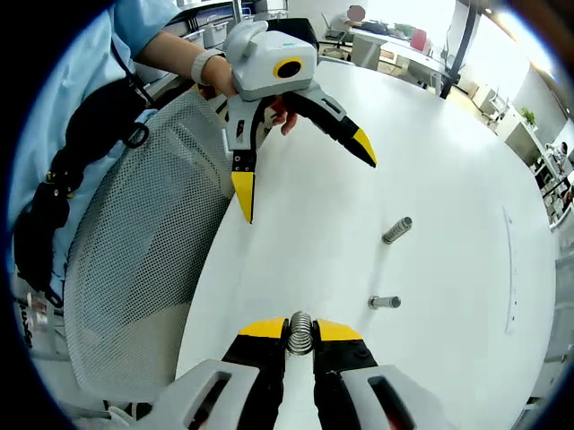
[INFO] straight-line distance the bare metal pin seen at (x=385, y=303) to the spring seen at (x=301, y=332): 0.115 m
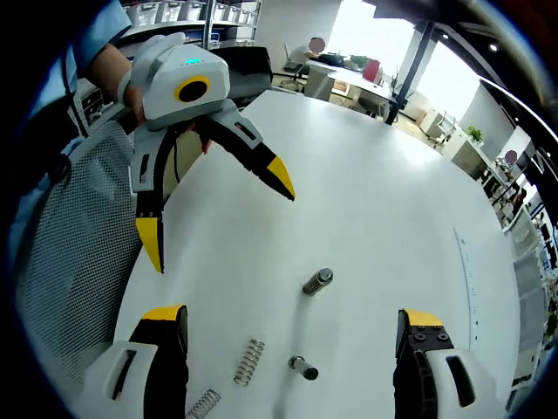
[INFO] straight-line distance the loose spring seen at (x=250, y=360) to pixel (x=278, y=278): 0.097 m
